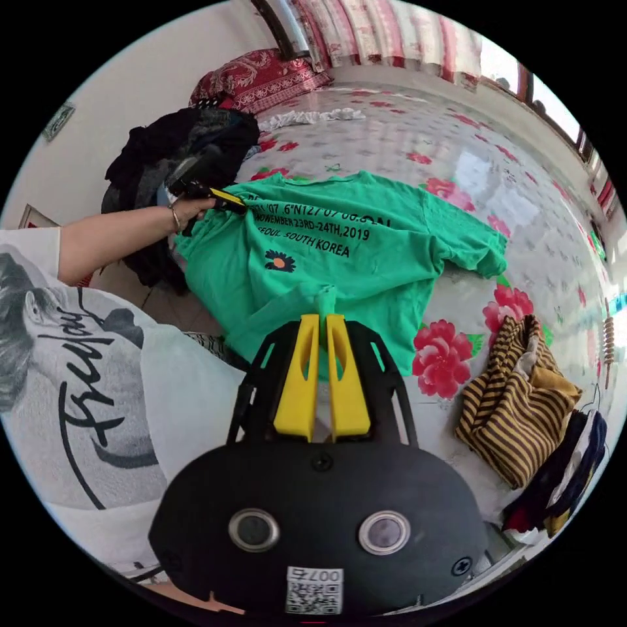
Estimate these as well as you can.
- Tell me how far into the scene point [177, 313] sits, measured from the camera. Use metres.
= 1.494
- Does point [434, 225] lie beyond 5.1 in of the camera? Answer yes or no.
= yes
